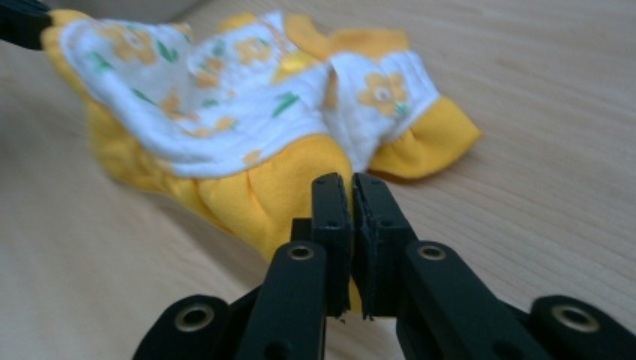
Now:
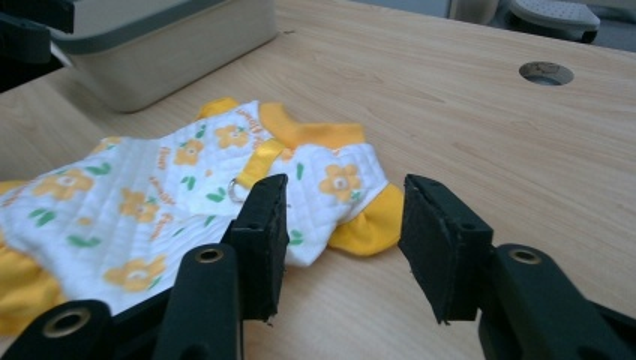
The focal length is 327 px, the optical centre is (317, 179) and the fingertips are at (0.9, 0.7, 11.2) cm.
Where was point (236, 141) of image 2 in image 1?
[259, 56]
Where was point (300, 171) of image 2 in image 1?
[335, 82]
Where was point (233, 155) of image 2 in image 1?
[256, 71]
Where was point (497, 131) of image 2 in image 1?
[553, 41]
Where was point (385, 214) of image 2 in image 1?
[438, 129]
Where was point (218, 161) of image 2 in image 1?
[240, 79]
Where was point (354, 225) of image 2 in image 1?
[399, 144]
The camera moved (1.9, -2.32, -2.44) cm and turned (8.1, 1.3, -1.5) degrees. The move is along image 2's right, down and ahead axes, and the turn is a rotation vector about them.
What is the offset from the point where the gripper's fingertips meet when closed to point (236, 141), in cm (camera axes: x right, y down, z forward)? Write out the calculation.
In image 1: (259, 56)
Lens distortion: small
With the camera's turn undone = (259, 56) rotated by (-8.1, -1.3, 1.5) degrees = (256, 105)
Shift in y = 105 - 141 = -36 px
Pixels from centre = 105 - 179 = -74 px
Depth = (focal length · move down - pixels from centre · move ahead) / shift = (327 · (-2.32) - (-74) · (-2.44)) / (-36) = (-758.64 - 180.56) / (-36) = -939.2 / (-36) = 26.1 cm
Right of the camera = (x - centre x) · depth / focal length = (236 - 317) · 26.1 / 327 = -6.5 cm
Down from the camera = (y - centre y) · depth / focal length = (141 - 179) · 26.1 / 327 = -3.0 cm
From the fingertips = (right, down, depth) - fingertips = (-6.5, -3.0, 26.1) - (0.9, 0.7, 11.2) = (-7.4, -3.7, 14.9) cm
Is that point where the fingertips would close? no
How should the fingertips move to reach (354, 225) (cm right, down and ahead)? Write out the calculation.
In image 1: (399, 144)
Lens distortion: small
With the camera's turn undone = (399, 144) rotated by (-8.1, -1.3, 1.5) degrees = (391, 192)
Shift in x = 391 - 354 = 37 px
Pixels from centre = 391 - 317 = 74 px
Depth = (focal length · move right - pixels from centre · move ahead) / shift = (327 · 1.9 - 74 · (-2.44)) / 37 = (621.3 - (-180.56)) / 37 = 801.86 / 37 = 21.7 cm
Right of the camera = (x - centre x) · depth / focal length = (354 - 317) · 21.7 / 327 = 2.5 cm
Down from the camera = (y - centre y) · depth / focal length = (225 - 179) · 21.7 / 327 = 3.1 cm
From the fingertips = (right, down, depth) - fingertips = (2.5, 3.1, 21.7) - (0.9, 0.7, 11.2) = (1.6, 2.4, 10.5) cm
Is that point where the fingertips would close? no
